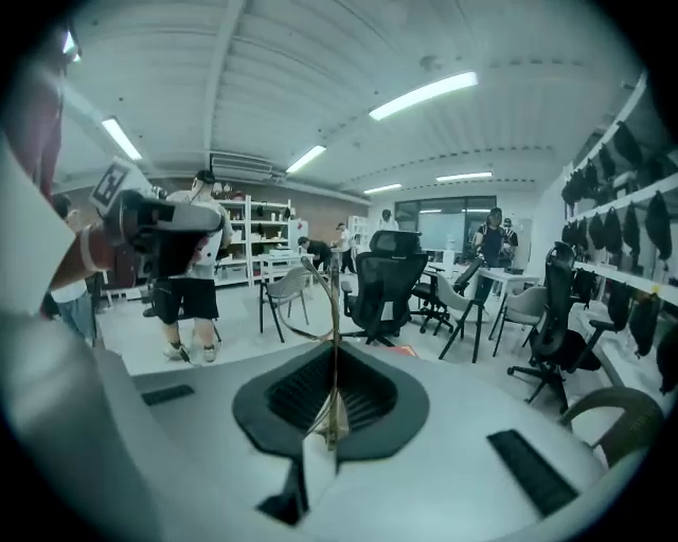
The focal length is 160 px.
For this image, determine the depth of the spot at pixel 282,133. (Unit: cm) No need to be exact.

Maybe 222 centimetres.

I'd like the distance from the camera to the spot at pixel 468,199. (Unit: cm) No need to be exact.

Maybe 371 centimetres.

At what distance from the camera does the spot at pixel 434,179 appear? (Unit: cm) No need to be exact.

Somewhere near 374 centimetres.

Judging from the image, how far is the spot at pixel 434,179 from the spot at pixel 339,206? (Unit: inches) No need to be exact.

About 123 inches apart.

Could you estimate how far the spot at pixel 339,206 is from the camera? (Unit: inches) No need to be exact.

211 inches.

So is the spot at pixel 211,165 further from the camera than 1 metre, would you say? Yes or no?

Yes

